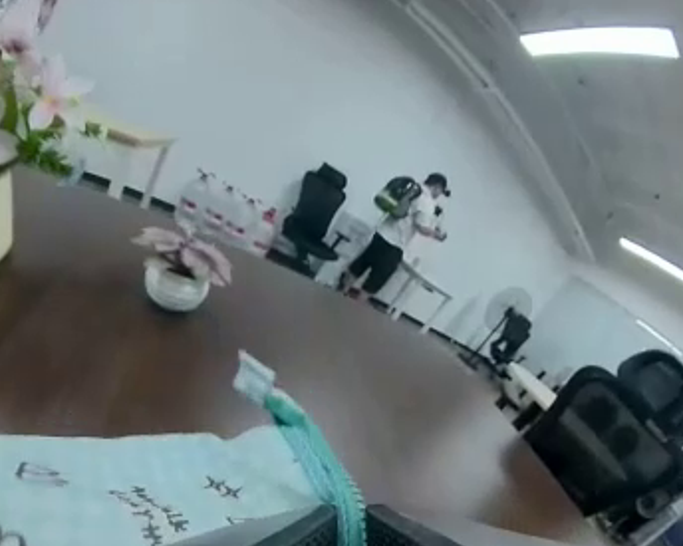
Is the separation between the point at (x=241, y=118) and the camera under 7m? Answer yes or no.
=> yes
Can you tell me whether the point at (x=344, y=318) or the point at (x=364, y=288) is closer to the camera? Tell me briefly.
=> The point at (x=344, y=318) is in front.
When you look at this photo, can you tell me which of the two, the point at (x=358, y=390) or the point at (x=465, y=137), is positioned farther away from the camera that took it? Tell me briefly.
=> the point at (x=465, y=137)
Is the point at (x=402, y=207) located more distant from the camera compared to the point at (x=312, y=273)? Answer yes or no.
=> no
